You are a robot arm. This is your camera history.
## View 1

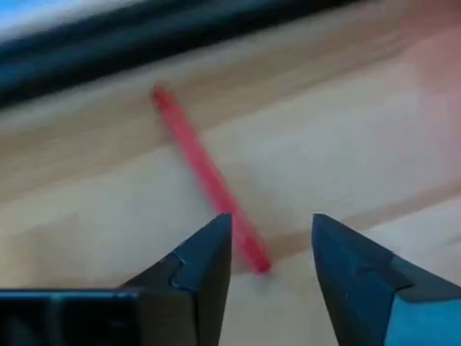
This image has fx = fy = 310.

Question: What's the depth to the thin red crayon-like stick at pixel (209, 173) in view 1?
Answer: 5.2 inches

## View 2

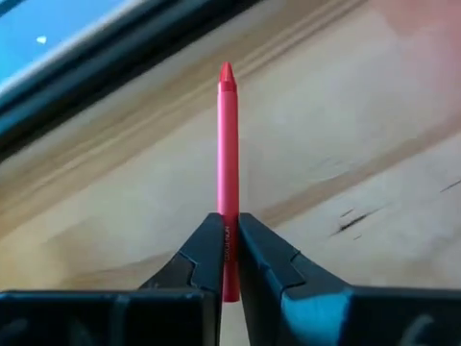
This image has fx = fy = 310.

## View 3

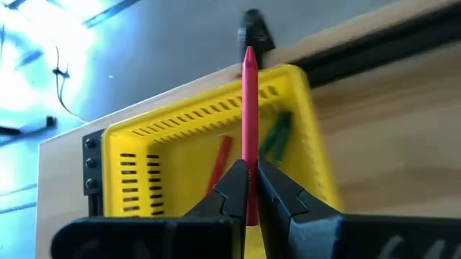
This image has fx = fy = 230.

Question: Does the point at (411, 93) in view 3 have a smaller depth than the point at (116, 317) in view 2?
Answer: No

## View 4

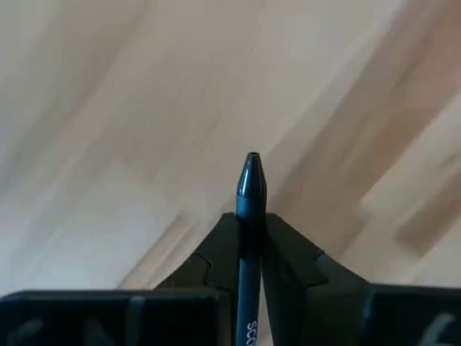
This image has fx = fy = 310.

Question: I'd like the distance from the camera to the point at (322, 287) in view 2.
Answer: 2.4 inches

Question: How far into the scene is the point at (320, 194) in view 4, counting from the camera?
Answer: 5.1 inches

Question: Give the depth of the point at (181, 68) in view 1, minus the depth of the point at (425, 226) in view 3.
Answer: 4.2 inches

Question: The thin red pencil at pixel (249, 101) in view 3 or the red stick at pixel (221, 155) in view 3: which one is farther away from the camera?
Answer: The red stick

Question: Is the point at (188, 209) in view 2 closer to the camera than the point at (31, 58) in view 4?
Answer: No

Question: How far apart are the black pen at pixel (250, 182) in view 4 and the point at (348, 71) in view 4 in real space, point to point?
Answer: 2.3 inches

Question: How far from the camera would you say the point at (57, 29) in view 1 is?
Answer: 5.0 inches

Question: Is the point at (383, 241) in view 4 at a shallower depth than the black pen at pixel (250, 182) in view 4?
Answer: No

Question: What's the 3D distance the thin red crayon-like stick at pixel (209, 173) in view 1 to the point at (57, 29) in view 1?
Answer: 3.3 inches

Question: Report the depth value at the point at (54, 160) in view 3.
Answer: 11.7 inches

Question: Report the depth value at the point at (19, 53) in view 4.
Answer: 4.0 inches

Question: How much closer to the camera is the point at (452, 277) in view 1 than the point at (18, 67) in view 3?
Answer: 74.2 inches

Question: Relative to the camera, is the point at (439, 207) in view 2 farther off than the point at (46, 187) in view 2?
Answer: No

